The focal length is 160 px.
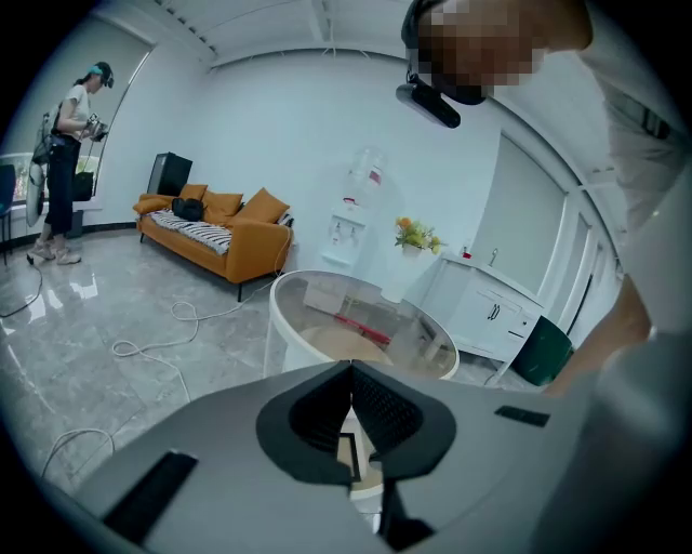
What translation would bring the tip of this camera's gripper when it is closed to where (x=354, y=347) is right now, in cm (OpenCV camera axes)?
(0.4, 8.3, 19.4)

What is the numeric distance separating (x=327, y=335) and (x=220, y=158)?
2.239m

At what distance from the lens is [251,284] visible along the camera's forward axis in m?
1.258

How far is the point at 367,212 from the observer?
42.13 inches

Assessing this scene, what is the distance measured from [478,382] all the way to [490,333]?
0.397 meters

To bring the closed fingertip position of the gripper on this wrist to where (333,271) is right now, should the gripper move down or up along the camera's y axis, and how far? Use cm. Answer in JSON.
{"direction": "up", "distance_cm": 10.3}

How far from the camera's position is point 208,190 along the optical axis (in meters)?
1.296

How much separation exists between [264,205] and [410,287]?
4.927 feet

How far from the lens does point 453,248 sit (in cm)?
131.3

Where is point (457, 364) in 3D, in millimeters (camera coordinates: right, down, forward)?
(273, 215, 335)

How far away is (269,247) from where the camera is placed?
1130mm

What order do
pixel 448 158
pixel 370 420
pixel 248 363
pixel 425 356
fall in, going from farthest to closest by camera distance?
pixel 448 158 > pixel 248 363 > pixel 425 356 > pixel 370 420

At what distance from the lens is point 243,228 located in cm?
81.6

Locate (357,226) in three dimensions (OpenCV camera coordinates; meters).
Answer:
(0.062, -0.349, 1.077)

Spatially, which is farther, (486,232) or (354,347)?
(486,232)

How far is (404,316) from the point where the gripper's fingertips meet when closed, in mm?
485

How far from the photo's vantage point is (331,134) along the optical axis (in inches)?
46.53

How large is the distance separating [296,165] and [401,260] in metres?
1.343

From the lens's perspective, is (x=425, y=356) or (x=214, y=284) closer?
(x=425, y=356)

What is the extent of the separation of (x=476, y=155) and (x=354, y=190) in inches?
50.03

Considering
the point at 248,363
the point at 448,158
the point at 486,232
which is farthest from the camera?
the point at 486,232

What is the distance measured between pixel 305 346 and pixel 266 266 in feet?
3.620

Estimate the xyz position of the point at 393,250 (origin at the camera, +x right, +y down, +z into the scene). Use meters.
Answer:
(0.390, -0.240, 1.380)

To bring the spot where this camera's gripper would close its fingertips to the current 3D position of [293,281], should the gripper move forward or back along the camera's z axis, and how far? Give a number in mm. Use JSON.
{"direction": "forward", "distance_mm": 390}

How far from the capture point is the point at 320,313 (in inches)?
15.09

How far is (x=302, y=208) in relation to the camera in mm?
1366

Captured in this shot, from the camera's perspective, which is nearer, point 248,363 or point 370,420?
point 370,420
